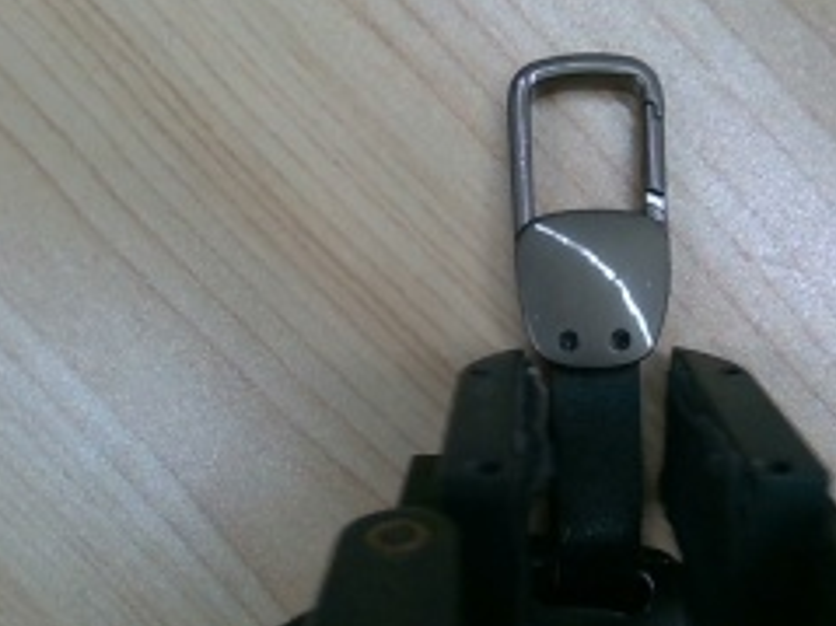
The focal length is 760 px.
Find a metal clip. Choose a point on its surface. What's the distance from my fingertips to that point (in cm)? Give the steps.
Where the fingertips would meet: at (594, 414), depth ~ 11.2 cm
Metal clip: at (589, 253), depth ~ 8.5 cm
Ahead = object depth - fingertip depth = 8.5 - 11.2 = -2.7 cm
Right of the fingertips ~ -0.3 cm
Down from the fingertips ~ -1.9 cm
Distance = sqrt(ahead**2 + right**2 + down**2) = sqrt((-2.7)**2 + (-0.3)**2 + (-1.9)**2) = 3.3 cm
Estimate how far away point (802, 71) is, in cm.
10.7
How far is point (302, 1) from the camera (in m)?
0.108
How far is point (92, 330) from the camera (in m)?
0.111
